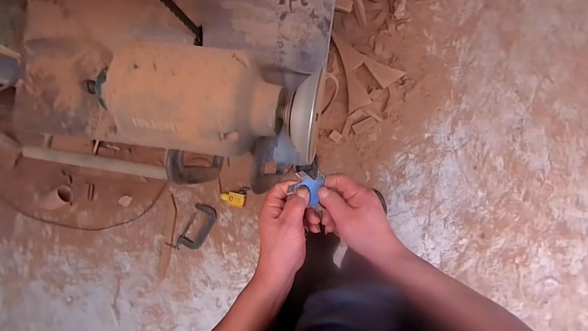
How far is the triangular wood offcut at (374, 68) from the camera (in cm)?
131.3
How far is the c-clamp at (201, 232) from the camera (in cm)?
142.2
